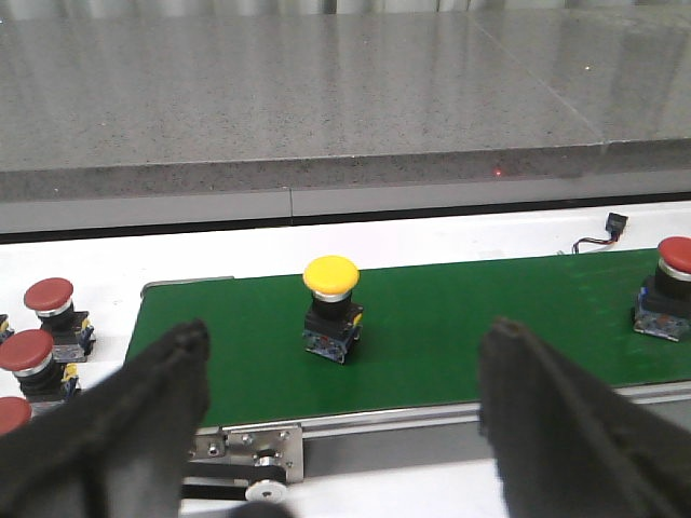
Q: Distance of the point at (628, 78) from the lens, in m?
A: 0.802 metres
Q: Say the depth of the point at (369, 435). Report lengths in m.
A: 0.422 metres
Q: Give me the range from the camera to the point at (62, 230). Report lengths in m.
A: 0.633 metres
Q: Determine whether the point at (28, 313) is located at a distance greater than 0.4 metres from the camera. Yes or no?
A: yes
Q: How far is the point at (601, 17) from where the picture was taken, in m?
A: 1.108 metres
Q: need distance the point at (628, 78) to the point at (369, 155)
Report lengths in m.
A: 0.468 metres
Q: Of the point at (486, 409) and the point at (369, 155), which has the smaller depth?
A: the point at (486, 409)
